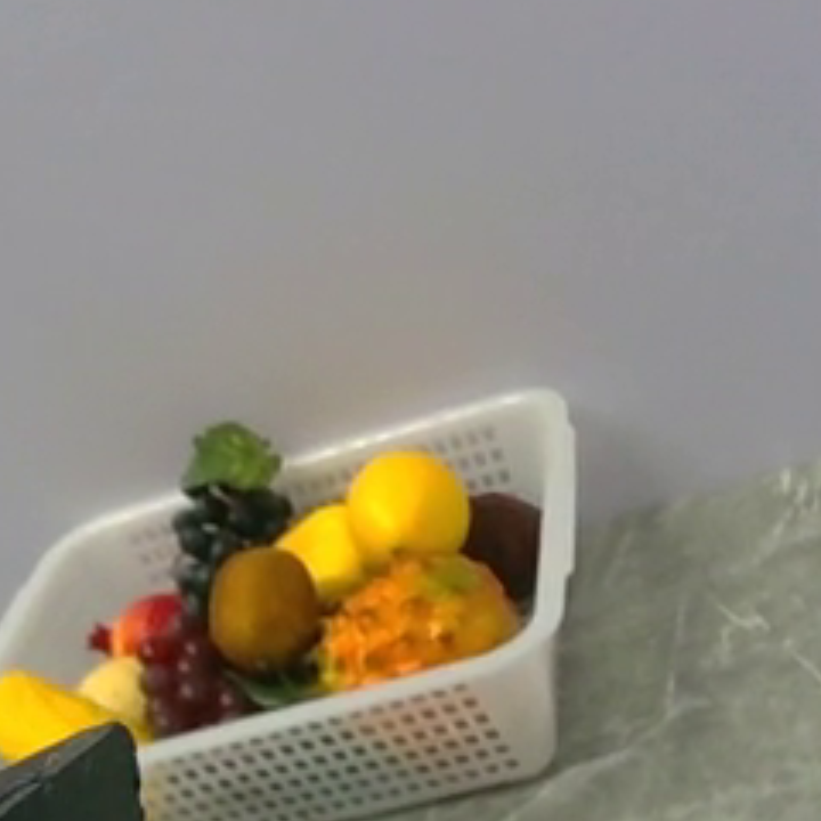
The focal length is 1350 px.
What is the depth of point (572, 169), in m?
0.731
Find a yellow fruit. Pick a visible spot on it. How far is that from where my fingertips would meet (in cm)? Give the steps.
Where the fingertips would meet: at (516, 763), depth ≈ 14.9 cm
Yellow fruit: at (405, 501), depth ≈ 72.1 cm
Ahead = object depth - fingertip depth = 72.1 - 14.9 = 57.2 cm
Right of the fingertips ≈ -8.0 cm
Down from the fingertips ≈ -6.9 cm
Straight-line distance = √(ahead² + right² + down²) = √(57.2² + (-8.0)² + (-6.9)²) = 58.2 cm
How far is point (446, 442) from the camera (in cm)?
81.0
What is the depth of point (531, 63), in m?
0.699
